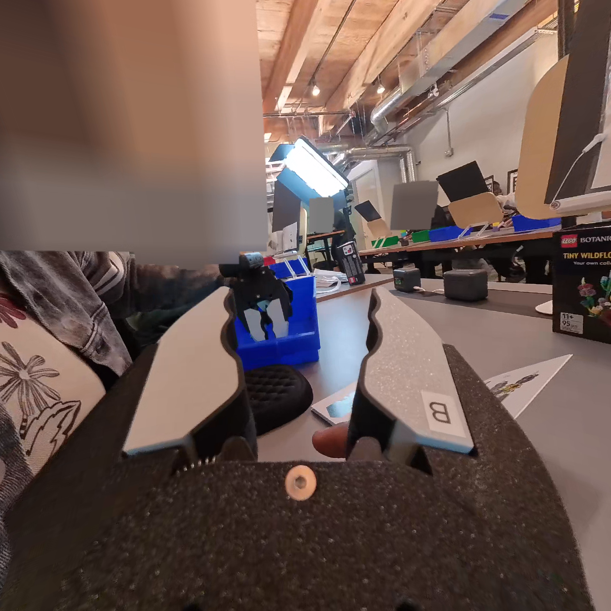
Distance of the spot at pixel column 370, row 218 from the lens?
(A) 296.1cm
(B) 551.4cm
A
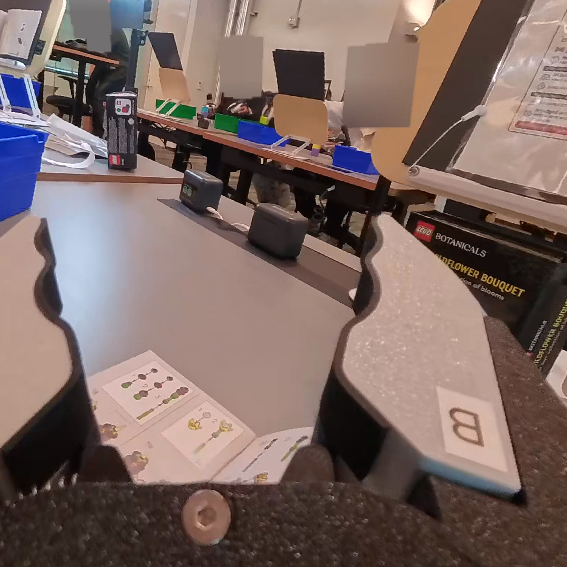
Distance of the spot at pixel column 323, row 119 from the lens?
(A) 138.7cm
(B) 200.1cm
B
